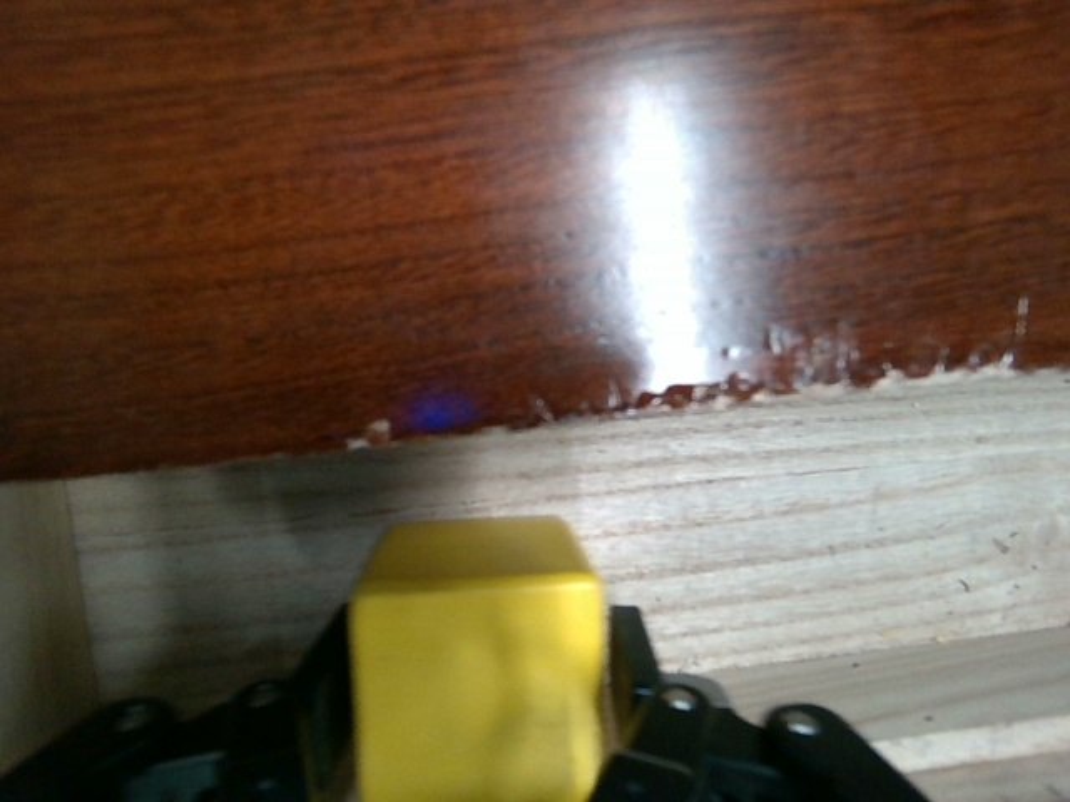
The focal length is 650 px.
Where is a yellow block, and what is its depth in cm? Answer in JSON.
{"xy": [477, 619], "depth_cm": 12.6}
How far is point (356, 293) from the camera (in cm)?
8.6
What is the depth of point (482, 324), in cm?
8.7
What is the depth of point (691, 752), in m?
0.098
